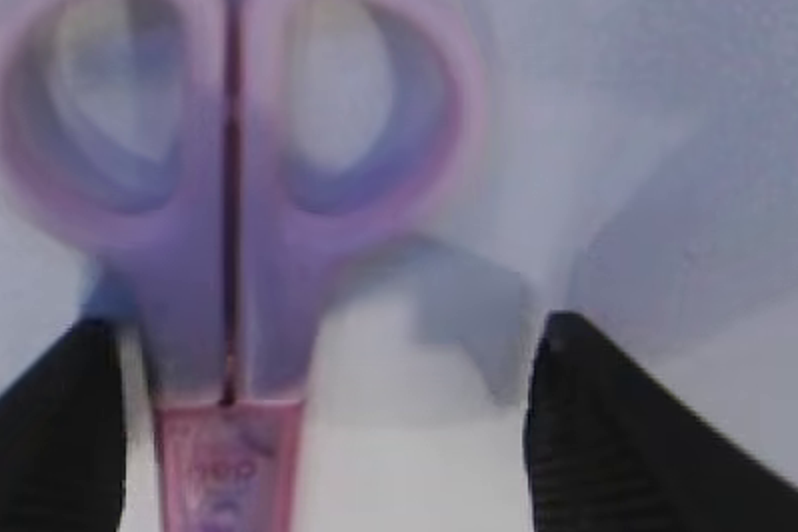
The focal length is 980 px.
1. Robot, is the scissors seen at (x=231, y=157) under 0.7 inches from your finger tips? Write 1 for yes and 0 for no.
0
